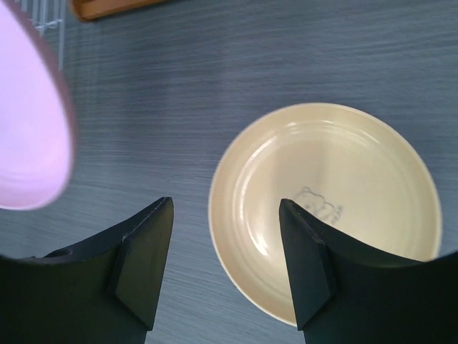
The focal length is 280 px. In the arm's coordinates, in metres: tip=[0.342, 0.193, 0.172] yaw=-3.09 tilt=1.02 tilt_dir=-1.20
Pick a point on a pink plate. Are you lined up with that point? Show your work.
Pink plate: pixel (37, 114)
Going straight down, the gripper lands at: (296, 199)
Gap right in the picture ≈ -0.132 m
Gap up in the picture ≈ 0.059 m
Picture right, in the arm's axes = (cos(yaw), sin(yaw)) = (cos(-3.09), sin(-3.09)) = (-0.999, -0.052)
Picture up, in the arm's axes = (-sin(yaw), cos(yaw)) = (0.052, -0.999)
Move = gap right * picture right + gap up * picture up = -0.132 * (-0.999, -0.052) + 0.059 * (0.052, -0.999) = (0.135, -0.052) m
Target = tip + move = (0.342, 0.193) + (0.135, -0.052) = (0.477, 0.141) m
Length of the move = sqrt(0.135^2 + (-0.052)^2) = 0.145 m
Lined up (within 0.02 m)? 0.145 >= 0.02, so no
